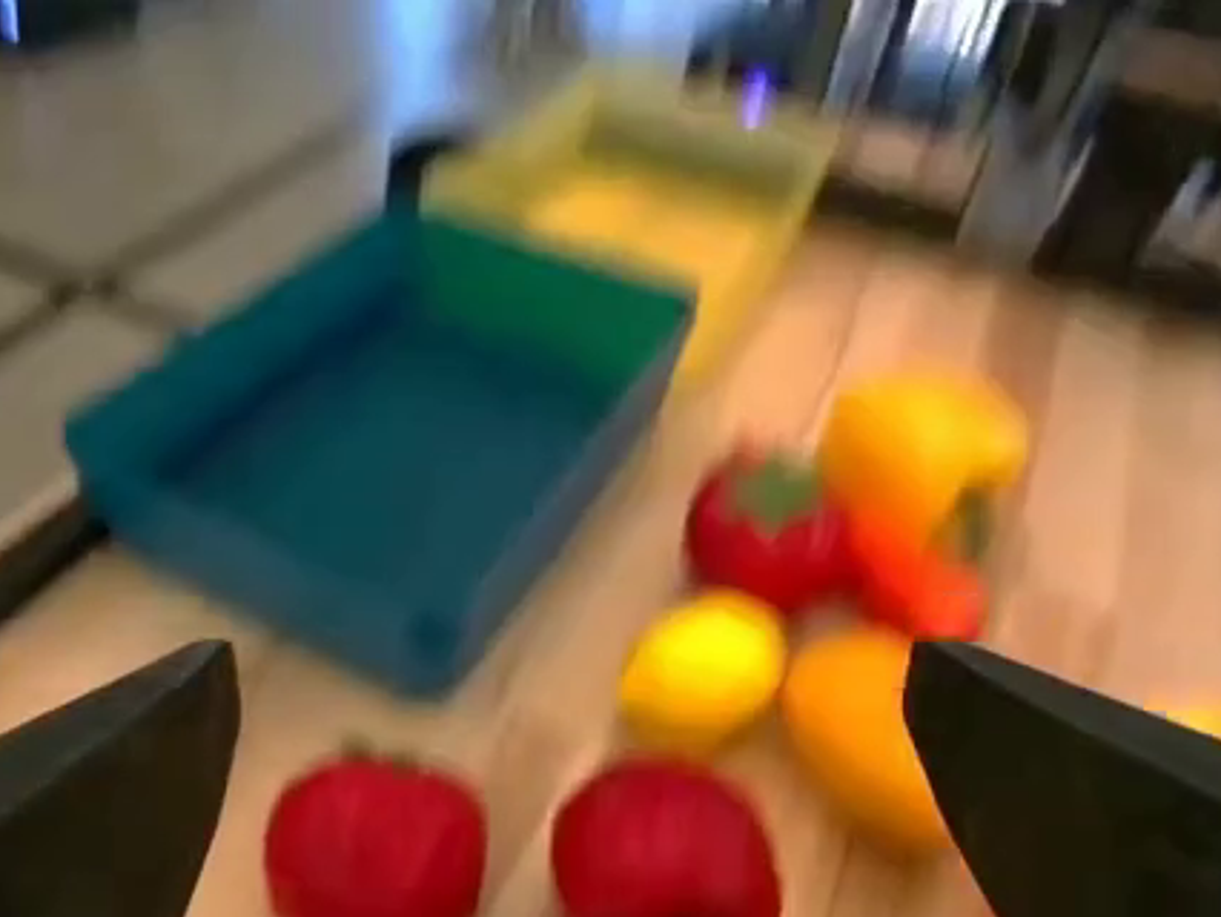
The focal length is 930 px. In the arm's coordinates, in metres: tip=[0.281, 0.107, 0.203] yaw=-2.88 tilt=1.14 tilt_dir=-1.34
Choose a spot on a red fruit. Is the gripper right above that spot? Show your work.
Red fruit: at (666, 875)
Spot straight below the gripper: below the image
Offset right in the image ≈ 0.048 m
Offset up in the image ≈ 0.050 m
Image right, in the arm's axes = (cos(yaw), sin(yaw)) = (cos(-2.88), sin(-2.88)) = (-0.966, -0.259)
Image up, in the arm's axes = (-sin(yaw), cos(yaw)) = (0.259, -0.966)
Move = offset right × image right + offset up × image up = 0.048 × (-0.966, -0.259) + 0.050 × (0.259, -0.966) = (-0.033, -0.061) m
Target = tip + move = (0.281, 0.107) + (-0.033, -0.061) = (0.248, 0.046) m
Distance to move = √((-0.033)² + (-0.061)²) = 0.069 m
Lined up (within 0.02 m)? 0.069 ≥ 0.02, so no
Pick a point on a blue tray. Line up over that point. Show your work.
Blue tray: at (353, 459)
Spot straight below the gripper: below the image
Offset right in the image ≈ -0.065 m
Offset up in the image ≈ 0.284 m
Image right, in the arm's axes = (cos(yaw), sin(yaw)) = (cos(-2.88), sin(-2.88)) = (-0.966, -0.259)
Image up, in the arm's axes = (-sin(yaw), cos(yaw)) = (0.259, -0.966)
Move = offset right × image right + offset up × image up = -0.065 × (-0.966, -0.259) + 0.284 × (0.259, -0.966) = (0.136, -0.258) m
Target = tip + move = (0.281, 0.107) + (0.136, -0.258) = (0.417, -0.151) m
Distance to move = √(0.136² + (-0.258)²) = 0.292 m
Already lined up (within 0.02 m)? 0.292 ≥ 0.02, so no
